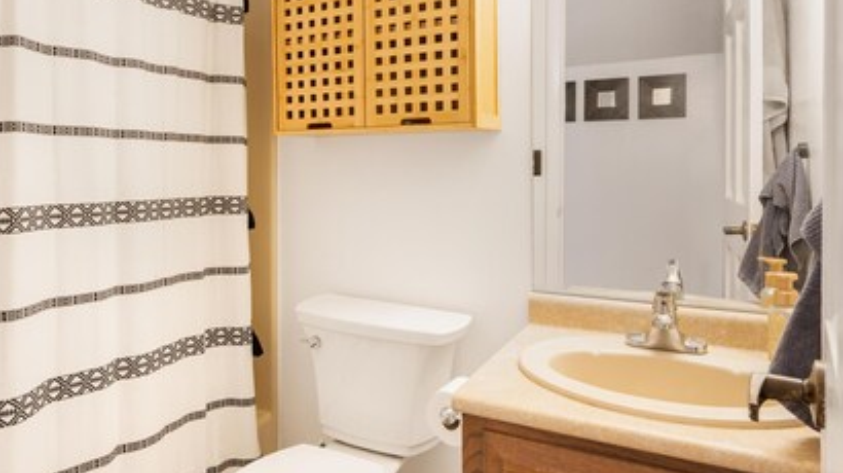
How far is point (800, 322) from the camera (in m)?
1.001
